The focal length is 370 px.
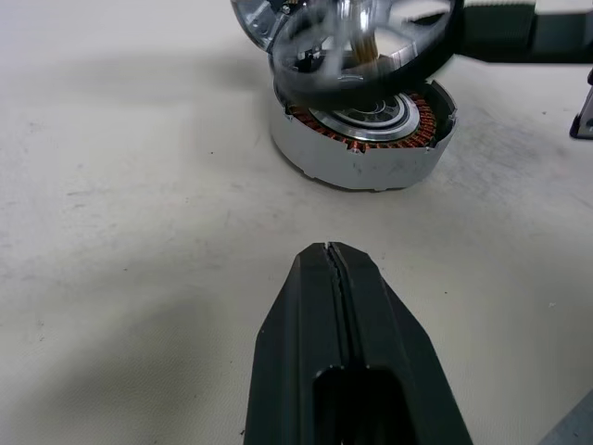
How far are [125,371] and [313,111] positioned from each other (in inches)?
5.05

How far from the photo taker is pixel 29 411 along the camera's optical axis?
0.10 metres

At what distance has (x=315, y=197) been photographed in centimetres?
16.9

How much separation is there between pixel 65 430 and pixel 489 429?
0.13 meters

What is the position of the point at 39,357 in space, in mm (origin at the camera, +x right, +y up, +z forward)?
(-79, -42, 111)

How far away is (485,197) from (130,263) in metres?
0.17

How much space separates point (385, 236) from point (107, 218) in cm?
11.6

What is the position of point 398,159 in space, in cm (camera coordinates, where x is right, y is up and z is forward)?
(4.5, 2.7, 15.8)

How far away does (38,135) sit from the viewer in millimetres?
172

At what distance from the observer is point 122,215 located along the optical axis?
149 millimetres

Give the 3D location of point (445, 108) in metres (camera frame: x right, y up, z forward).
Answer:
(0.076, 0.059, 0.185)

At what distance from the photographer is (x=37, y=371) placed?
0.357ft

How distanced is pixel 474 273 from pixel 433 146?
6.0 centimetres

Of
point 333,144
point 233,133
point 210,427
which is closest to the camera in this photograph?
point 210,427

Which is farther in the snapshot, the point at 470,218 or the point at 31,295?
the point at 470,218

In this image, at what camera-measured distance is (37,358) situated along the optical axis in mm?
111

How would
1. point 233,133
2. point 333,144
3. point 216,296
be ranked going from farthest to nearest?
point 233,133, point 333,144, point 216,296

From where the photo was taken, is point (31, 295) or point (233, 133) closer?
point (31, 295)

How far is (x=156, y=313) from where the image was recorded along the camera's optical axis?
0.406ft

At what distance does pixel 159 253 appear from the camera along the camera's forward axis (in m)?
0.14

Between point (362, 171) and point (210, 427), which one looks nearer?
point (210, 427)

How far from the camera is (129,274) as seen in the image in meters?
0.13

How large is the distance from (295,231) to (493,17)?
0.11 metres
